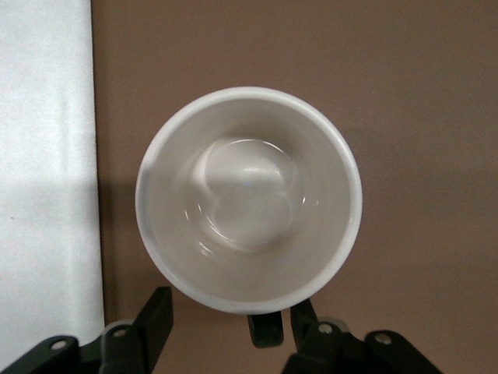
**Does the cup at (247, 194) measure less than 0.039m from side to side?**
No.

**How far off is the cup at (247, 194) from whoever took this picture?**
It's about 8.2in away.

